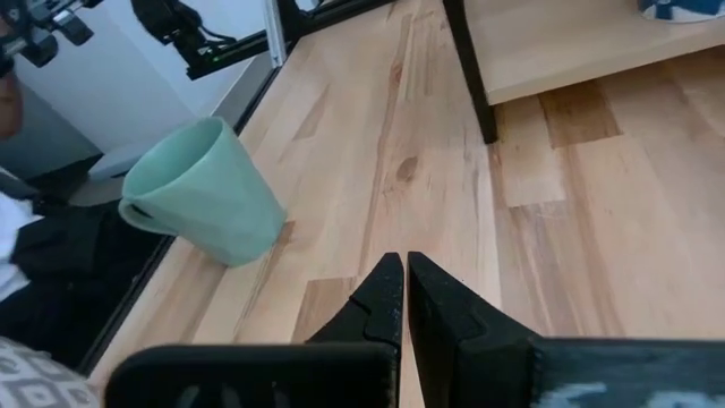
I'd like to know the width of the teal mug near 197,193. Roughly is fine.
10 centimetres
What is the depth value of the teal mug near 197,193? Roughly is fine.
25 centimetres
